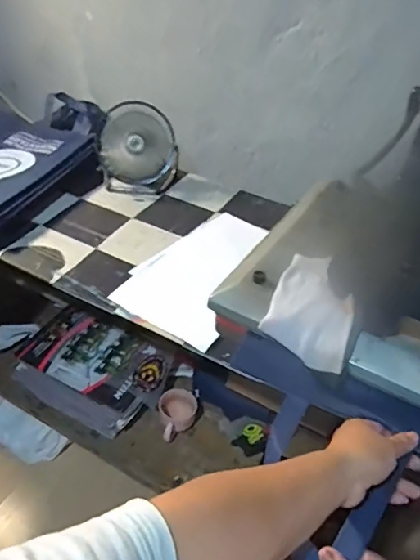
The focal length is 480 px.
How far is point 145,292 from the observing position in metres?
0.916

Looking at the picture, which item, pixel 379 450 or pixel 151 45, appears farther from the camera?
pixel 151 45

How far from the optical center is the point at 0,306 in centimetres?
151.7

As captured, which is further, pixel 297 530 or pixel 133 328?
pixel 133 328

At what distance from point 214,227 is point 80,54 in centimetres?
73.6

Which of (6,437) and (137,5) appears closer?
(137,5)

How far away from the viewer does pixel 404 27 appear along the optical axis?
1.015 m

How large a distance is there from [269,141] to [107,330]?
0.645 meters

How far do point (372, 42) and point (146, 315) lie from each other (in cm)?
74.1

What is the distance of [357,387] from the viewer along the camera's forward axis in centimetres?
53.5

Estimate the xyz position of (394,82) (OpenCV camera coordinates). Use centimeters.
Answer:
(40.6, -43.4, 108.4)

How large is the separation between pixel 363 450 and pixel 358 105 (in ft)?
2.955

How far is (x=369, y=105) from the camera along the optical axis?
111.2 centimetres

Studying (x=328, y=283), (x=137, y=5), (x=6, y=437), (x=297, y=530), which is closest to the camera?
(x=297, y=530)

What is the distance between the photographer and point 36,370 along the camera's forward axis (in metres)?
1.201

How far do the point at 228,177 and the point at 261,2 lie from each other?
397mm

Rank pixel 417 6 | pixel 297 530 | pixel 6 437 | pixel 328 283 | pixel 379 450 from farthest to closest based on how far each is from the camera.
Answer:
pixel 6 437 > pixel 417 6 > pixel 328 283 > pixel 379 450 > pixel 297 530

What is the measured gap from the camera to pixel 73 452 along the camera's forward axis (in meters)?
1.498

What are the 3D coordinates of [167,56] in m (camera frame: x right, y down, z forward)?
(-0.112, -0.586, 1.277)

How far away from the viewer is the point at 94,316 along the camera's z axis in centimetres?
131.0

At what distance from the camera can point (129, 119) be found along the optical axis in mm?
1144

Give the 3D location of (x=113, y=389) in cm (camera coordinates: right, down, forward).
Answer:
(-23.7, 26.9, 115.8)

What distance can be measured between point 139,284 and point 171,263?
8.2 centimetres
